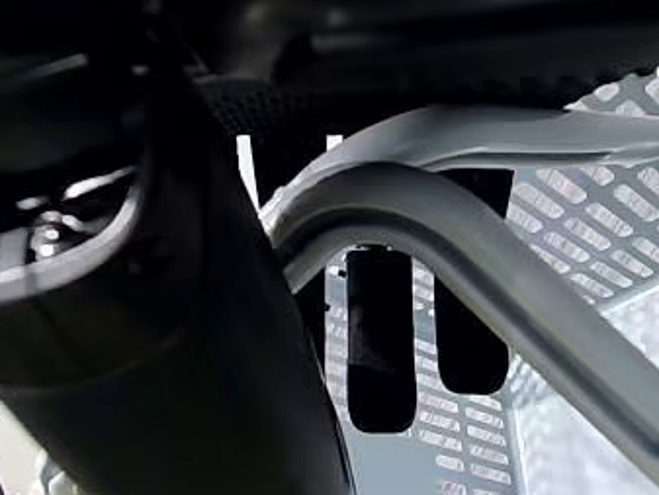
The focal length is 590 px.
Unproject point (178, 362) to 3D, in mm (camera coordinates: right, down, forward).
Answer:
(-16, 12, 60)

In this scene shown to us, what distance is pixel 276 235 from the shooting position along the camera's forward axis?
0.08 m

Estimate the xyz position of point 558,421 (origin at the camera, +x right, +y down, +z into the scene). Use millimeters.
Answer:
(145, 110, 364)

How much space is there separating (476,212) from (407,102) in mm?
16

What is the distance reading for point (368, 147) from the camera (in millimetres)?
80

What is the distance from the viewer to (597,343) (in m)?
0.08

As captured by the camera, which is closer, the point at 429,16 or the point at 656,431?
the point at 429,16

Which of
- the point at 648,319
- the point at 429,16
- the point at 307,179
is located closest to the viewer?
the point at 429,16

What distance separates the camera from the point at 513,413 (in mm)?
389

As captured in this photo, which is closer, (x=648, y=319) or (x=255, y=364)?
(x=255, y=364)

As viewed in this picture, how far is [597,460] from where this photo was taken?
333 millimetres

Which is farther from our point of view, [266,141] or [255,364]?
[266,141]

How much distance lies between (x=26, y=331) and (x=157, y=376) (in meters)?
0.01

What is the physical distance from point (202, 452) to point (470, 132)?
0.05m

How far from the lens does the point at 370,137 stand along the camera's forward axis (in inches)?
3.15

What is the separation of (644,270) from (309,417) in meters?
0.29

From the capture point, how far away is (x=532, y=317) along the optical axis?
0.259ft

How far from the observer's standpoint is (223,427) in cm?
6.6

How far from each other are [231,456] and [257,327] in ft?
0.06

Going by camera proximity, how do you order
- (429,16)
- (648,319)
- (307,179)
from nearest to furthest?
(429,16) → (307,179) → (648,319)

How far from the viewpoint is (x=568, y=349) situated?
0.269ft

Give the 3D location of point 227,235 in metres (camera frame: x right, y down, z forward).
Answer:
(-0.010, -0.001, 0.061)
